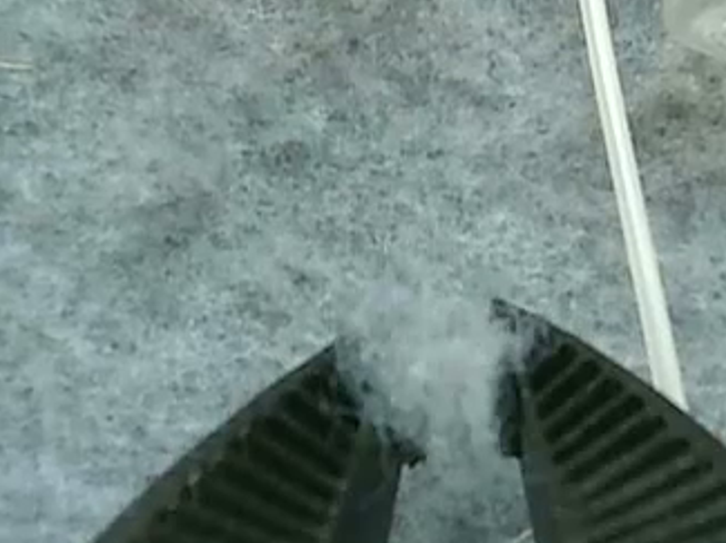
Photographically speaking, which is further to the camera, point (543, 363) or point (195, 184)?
point (195, 184)

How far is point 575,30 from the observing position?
0.443ft

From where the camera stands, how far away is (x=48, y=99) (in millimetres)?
144

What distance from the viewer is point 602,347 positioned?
0.441 ft

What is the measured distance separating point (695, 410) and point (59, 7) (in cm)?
10.3

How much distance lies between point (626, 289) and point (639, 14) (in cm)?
3.8

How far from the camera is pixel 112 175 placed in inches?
5.64

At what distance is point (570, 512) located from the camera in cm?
9.4

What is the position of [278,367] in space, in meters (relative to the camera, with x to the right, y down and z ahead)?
(-0.011, 0.013, 0.141)

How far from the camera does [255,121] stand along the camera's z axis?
0.141m

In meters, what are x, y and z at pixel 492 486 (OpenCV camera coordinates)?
(0.017, 0.028, 0.136)

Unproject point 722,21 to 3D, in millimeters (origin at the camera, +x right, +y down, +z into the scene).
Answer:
(42, -30, 114)

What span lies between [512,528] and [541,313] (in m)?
0.028

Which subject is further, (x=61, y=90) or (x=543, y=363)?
(x=61, y=90)

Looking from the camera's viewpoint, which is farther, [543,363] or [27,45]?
[27,45]

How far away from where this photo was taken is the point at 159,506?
0.317 ft

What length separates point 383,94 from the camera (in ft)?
0.454

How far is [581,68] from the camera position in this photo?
0.135 meters

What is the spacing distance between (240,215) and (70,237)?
0.92 inches

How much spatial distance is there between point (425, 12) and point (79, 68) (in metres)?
0.049

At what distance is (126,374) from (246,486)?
46mm
